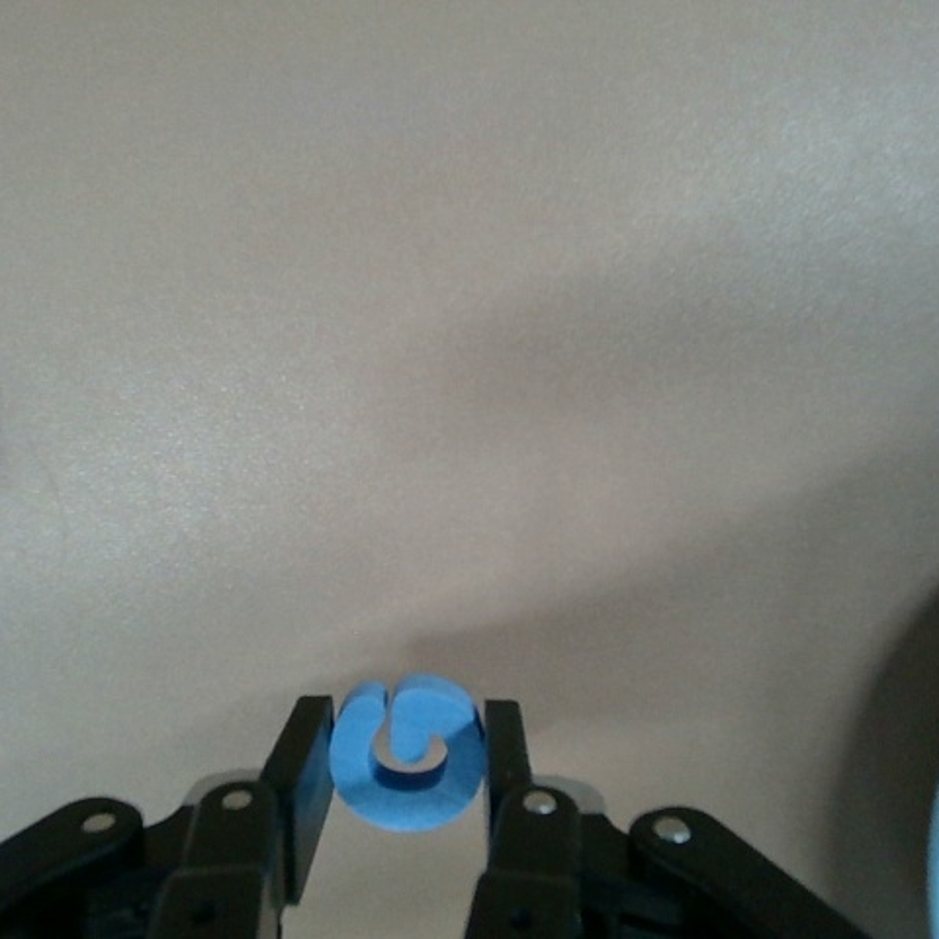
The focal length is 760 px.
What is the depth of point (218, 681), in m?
0.191
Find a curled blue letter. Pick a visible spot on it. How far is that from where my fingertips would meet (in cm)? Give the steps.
Where the fingertips would meet: at (406, 764), depth ≈ 16.4 cm
Curled blue letter: at (419, 801), depth ≈ 14.9 cm
Ahead = object depth - fingertip depth = 14.9 - 16.4 = -1.5 cm
Right of the fingertips ≈ 0.4 cm
Down from the fingertips ≈ 0.2 cm
Total distance = √(ahead² + right² + down²) = √((-1.5)² + 0.4² + 0.2²) = 1.6 cm
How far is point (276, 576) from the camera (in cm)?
18.7
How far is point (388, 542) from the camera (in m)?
0.185
